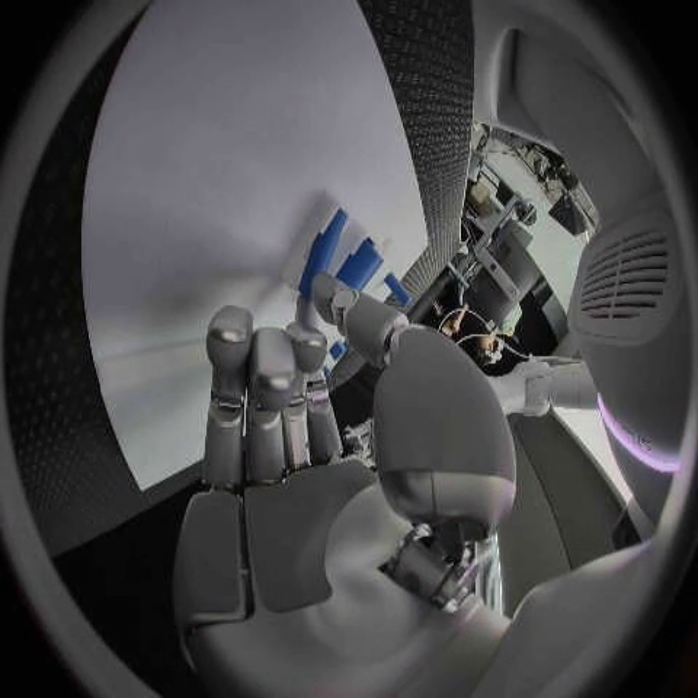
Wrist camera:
Q1. Who's closer to the camera, the point at (404, 227) or the point at (293, 199)? Tell me briefly.
A1. Should be the point at (293, 199).

Q2. Quick one: the point at (477, 181) or the point at (309, 269), which is farther out from the camera? Answer in a sentence.
A2. I think the point at (477, 181).

Q3. Which has the larger distance to the camera, the point at (291, 294) or the point at (490, 287)? Tell me briefly.
A3. the point at (490, 287)

Q4. What's the z-distance of the point at (399, 157) from the camera? Answer in a sentence.
A4. It's about 121 millimetres away.

